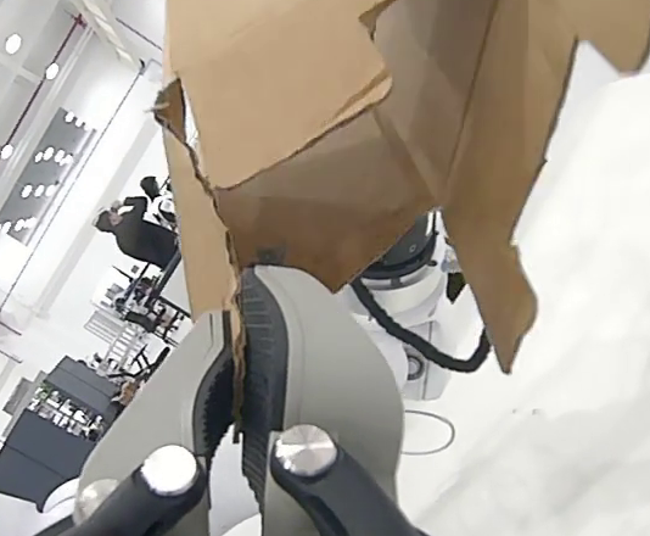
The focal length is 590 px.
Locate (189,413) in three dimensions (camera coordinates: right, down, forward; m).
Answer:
(-0.023, 0.024, 0.094)

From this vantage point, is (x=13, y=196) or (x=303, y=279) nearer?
(x=303, y=279)

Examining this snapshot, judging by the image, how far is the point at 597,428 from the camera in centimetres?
42.3

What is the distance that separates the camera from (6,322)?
558.5 cm

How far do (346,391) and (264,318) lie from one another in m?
0.024

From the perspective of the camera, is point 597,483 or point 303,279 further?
point 597,483

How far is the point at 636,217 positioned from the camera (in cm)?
50.7

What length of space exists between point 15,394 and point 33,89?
10.154 feet

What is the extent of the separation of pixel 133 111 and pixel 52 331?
2.410 metres

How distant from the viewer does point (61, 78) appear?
5.866 metres

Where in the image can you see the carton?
(338, 52)

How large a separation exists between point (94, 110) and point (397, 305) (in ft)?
20.807

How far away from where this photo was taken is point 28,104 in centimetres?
580.8

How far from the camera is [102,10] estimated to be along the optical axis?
17.899 ft

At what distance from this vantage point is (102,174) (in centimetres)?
586.4

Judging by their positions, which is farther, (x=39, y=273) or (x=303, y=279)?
(x=39, y=273)

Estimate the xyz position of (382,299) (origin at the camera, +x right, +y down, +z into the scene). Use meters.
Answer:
(0.027, 0.015, 0.304)

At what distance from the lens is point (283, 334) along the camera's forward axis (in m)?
0.100
